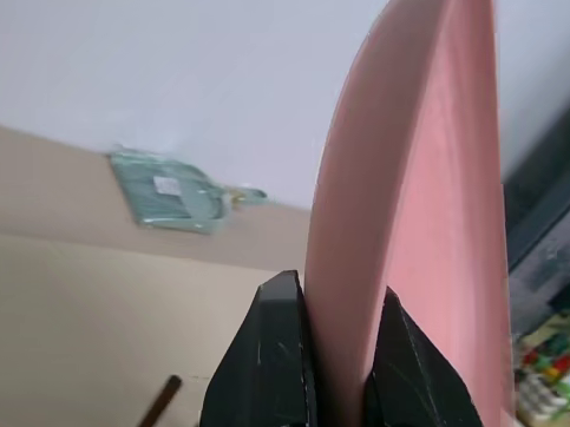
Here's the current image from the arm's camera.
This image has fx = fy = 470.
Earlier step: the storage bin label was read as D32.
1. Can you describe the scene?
A black gripper holds a pink, curved object upright close to the camera. Behind it is a pale beige surface against a light wall, with a pale green packet lying near the wall. At the right edge there are blurry, colourful items, and the end of a thin brown object shows at the bottom.
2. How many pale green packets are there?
One
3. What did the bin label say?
D32
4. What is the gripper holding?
A pink, curved, flat object
5. closest to cam between point (431, 35) and the pale green packet at (174, 183)?
point (431, 35)
